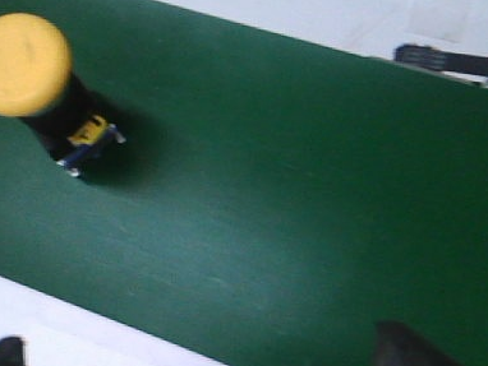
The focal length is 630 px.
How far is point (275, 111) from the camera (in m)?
0.28
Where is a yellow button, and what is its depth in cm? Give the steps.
Position in the image: (18, 55)
Edge pixels: (17, 13), (17, 116)
Size in the image = 116 - 13 = 103 px
True size ≈ 3.5 cm
Distance = focal length · true size / size in the image = 630 · 3.5 / 103 = 21.4 cm
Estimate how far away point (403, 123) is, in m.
0.27
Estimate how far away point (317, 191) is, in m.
0.27
